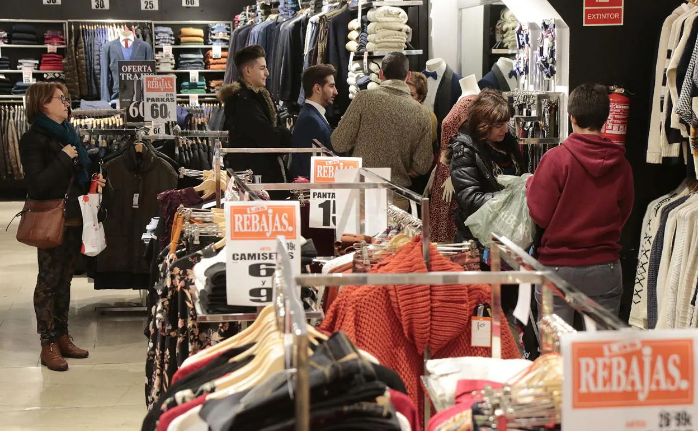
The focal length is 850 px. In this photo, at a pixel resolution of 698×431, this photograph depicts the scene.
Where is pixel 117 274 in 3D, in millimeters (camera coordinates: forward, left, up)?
(5531, 1507, -385)

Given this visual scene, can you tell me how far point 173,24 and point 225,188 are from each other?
9243 millimetres

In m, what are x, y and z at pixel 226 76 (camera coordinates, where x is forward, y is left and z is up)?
(9.91, 1.43, 1.62)

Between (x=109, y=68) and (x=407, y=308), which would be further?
(x=109, y=68)

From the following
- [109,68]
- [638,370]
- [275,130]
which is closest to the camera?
[638,370]

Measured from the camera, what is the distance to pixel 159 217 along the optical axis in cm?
475

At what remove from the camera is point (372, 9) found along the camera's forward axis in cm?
640

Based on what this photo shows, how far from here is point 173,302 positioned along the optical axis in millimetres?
2770

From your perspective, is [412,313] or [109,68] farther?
[109,68]

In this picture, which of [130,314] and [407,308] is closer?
[407,308]

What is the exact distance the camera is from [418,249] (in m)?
2.32

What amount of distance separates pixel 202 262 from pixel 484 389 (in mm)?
1250

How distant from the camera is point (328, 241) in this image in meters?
4.08

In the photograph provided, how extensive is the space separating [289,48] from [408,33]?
189 cm

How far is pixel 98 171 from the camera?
5336 millimetres

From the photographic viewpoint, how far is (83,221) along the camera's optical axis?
5.02 m

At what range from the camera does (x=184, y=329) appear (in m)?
2.73

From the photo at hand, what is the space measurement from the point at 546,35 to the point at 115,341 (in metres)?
3.30

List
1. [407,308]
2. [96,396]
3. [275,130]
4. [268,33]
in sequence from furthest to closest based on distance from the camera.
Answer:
[268,33]
[275,130]
[96,396]
[407,308]

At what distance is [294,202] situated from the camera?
2152 millimetres

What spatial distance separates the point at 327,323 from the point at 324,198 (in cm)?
154

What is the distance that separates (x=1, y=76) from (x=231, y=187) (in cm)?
979

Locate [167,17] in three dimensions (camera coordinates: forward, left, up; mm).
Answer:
(12531, 2680, 2927)
